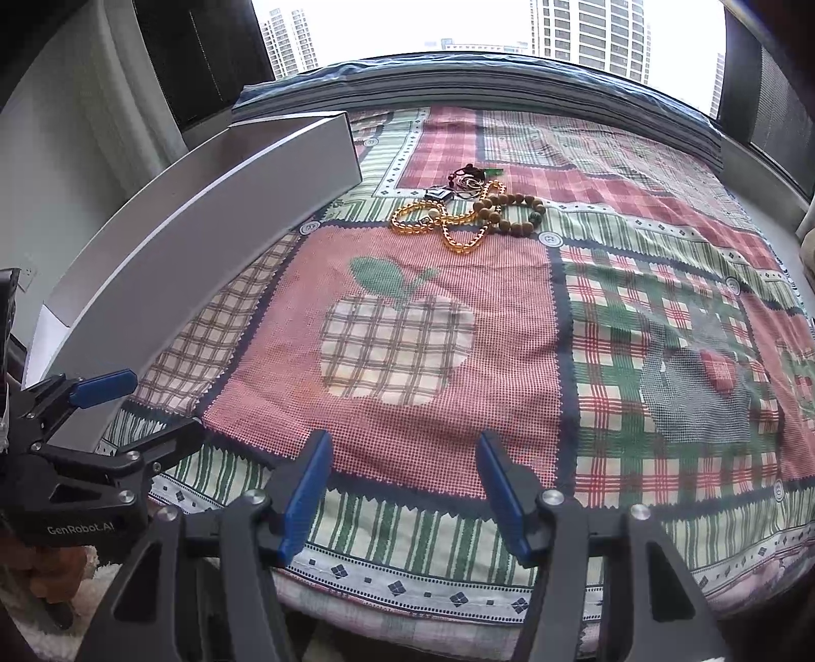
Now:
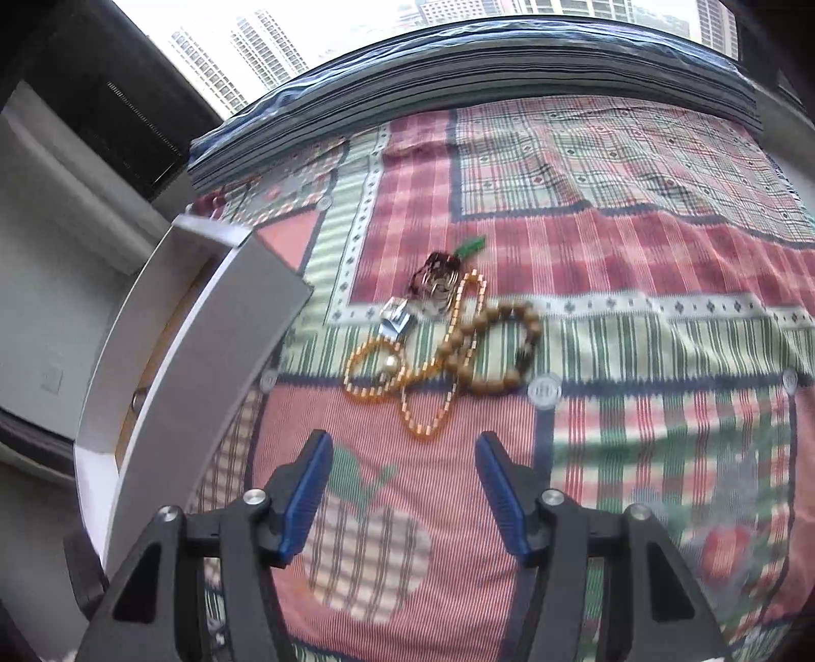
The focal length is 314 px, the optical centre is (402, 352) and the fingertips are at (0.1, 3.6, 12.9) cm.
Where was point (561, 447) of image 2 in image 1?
[569, 265]
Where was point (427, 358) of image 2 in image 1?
[462, 213]
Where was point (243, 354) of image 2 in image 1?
[294, 201]
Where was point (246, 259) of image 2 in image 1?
[329, 129]
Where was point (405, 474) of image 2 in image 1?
[446, 273]
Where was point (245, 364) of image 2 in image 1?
[292, 211]
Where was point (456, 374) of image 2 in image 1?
[487, 219]
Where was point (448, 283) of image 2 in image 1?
[477, 183]
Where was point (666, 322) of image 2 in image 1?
[629, 224]
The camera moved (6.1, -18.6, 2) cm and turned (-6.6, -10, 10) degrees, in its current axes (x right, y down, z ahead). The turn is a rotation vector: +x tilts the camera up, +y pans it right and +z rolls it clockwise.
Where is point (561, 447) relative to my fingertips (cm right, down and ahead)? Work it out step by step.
Match in image 1: (569, 265)
Lens distortion: too large to triangulate
Depth: about 17.5 cm
Right of the camera: about 10.1 cm
Down from the camera: about 6.1 cm
Offset = (right, down, depth) - fingertips = (10.1, 6.1, 17.5) - (0.1, 3.6, 12.9) = (10.0, 2.5, 4.6) cm
Between the fingers? no
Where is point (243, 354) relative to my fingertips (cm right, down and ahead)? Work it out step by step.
Match in image 1: (294, 201)
Lens distortion: too large to triangulate
Depth: about 27.6 cm
Right of the camera: about -15.4 cm
Down from the camera: about 0.2 cm
Offset = (right, down, depth) - fingertips = (-15.4, 0.2, 27.6) - (0.1, 3.6, 12.9) = (-15.5, -3.4, 14.7) cm
Between the fingers? no
